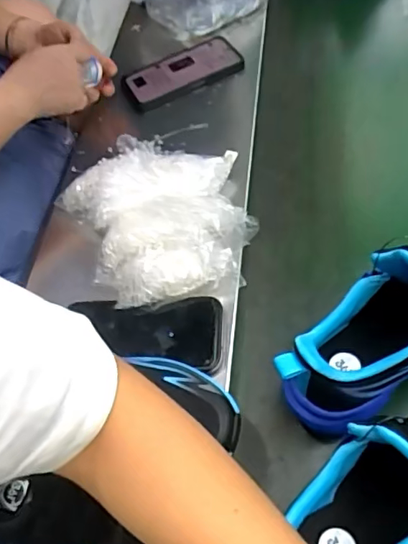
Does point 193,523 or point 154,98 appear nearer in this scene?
point 193,523

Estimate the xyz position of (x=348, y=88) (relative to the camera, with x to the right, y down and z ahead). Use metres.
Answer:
(0.217, -0.277, 0.776)

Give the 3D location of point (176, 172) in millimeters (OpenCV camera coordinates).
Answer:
(-31, -113, 592)

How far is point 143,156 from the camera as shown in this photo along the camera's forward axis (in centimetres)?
58.1

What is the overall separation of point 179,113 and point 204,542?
0.596 meters

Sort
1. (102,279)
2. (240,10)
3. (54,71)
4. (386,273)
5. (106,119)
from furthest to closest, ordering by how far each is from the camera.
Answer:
(240,10)
(106,119)
(54,71)
(102,279)
(386,273)

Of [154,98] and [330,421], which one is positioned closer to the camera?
[330,421]

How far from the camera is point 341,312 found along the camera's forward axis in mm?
425

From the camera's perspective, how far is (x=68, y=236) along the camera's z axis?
2.279ft

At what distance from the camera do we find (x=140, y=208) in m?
0.543

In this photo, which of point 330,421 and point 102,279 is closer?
point 330,421

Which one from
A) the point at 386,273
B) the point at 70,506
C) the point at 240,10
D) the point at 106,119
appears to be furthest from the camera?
the point at 240,10

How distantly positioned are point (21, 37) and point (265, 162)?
0.387m

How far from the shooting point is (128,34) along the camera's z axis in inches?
34.90

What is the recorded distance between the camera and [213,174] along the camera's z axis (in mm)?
588

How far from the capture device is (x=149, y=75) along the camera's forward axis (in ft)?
2.448

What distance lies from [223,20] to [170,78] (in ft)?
0.500

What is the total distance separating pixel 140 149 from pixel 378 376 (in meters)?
0.376

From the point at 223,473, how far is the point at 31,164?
0.625m

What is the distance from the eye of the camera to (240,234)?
0.538 metres

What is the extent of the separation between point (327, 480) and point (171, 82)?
1.899 ft

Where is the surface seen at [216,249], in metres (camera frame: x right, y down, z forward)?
(0.013, -0.022, 0.518)

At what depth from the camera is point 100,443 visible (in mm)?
265
